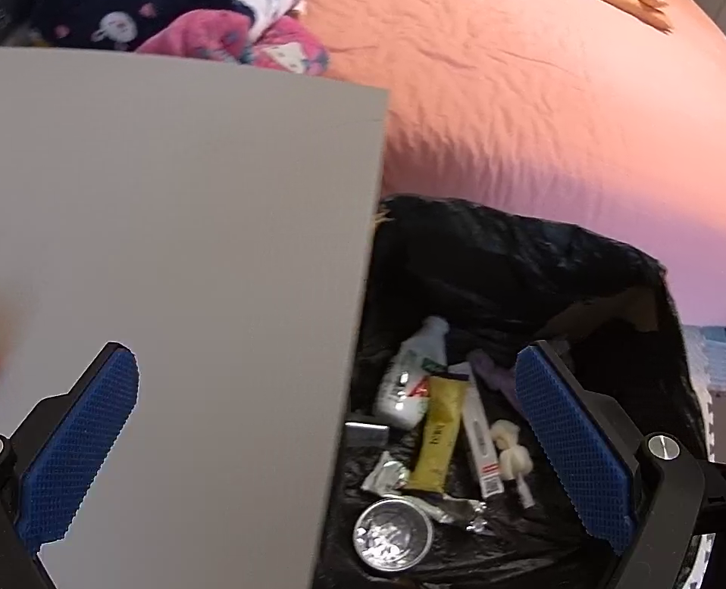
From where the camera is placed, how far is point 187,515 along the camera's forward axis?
0.199 metres

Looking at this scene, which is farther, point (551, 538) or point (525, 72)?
point (525, 72)

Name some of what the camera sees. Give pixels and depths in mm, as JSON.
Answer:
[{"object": "round foil lid", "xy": [394, 534], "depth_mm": 450}, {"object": "grey table", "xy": [114, 216], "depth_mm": 263}, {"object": "orange sheet", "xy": [539, 80], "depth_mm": 869}, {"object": "white bottle", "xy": [411, 375], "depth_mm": 528}, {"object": "black-lined trash bin", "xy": [615, 277], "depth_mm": 440}, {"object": "yellow packet", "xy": [437, 436], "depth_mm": 498}]

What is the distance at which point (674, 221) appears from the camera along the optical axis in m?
0.818

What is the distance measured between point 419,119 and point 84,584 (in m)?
0.775

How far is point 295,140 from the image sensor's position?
31.2 cm

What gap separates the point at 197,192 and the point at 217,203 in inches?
0.63

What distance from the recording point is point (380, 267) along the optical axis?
1.523ft

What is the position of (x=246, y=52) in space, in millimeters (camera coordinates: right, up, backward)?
(-130, 271, -463)

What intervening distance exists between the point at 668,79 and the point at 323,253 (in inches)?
48.70

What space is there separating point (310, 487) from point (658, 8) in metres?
1.701

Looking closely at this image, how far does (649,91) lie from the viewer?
928 millimetres

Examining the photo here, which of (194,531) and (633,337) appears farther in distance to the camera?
(633,337)

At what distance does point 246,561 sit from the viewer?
0.194m

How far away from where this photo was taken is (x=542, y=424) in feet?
0.328

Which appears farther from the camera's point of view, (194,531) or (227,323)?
(227,323)

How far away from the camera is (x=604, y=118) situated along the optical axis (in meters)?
0.850

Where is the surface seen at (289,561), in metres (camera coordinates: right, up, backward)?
(-0.033, -0.132, -0.198)
